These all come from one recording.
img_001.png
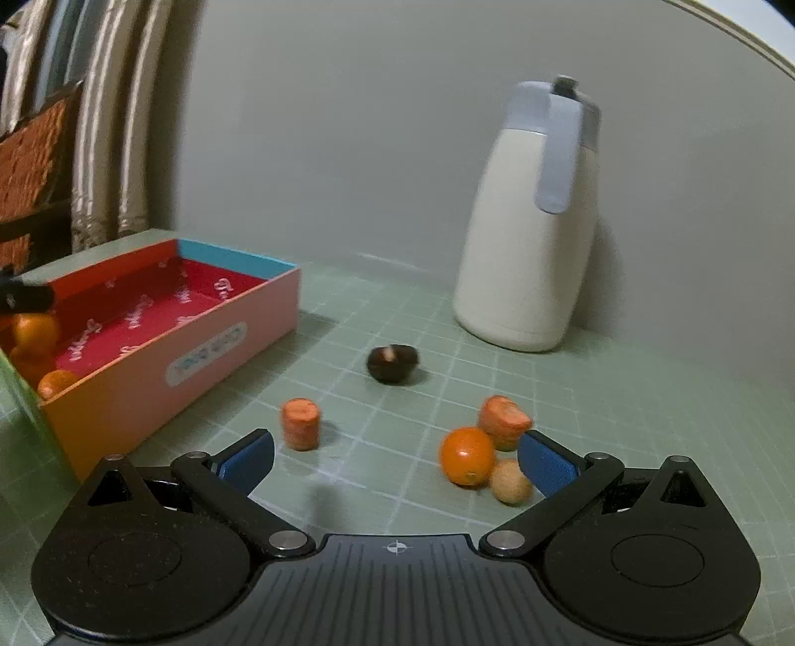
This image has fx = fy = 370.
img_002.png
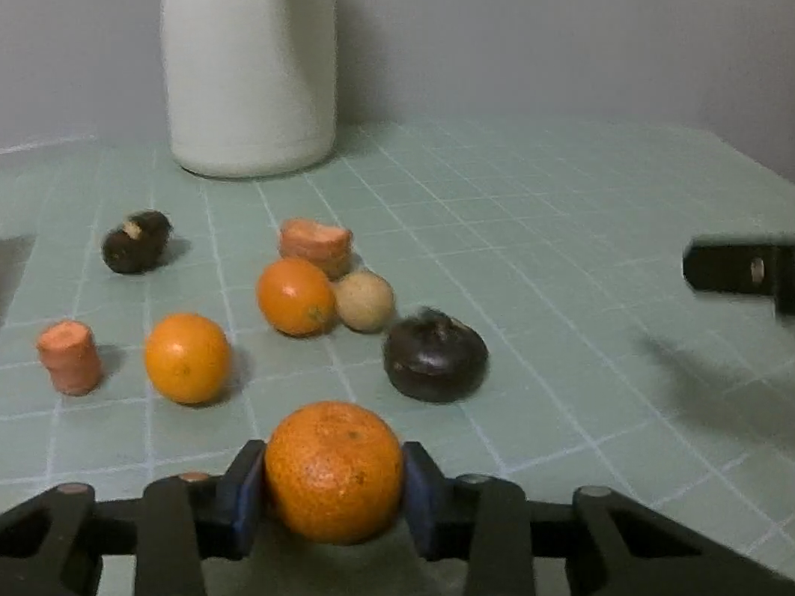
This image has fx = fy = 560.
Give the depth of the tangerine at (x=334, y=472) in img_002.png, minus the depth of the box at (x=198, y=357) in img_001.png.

-0.092 meters.

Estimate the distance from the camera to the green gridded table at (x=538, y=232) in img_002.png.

About 0.323 meters.

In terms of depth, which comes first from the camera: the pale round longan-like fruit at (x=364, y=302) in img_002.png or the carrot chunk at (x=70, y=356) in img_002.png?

The carrot chunk.

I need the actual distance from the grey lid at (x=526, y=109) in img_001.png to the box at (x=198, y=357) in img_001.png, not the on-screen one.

About 0.339 meters.

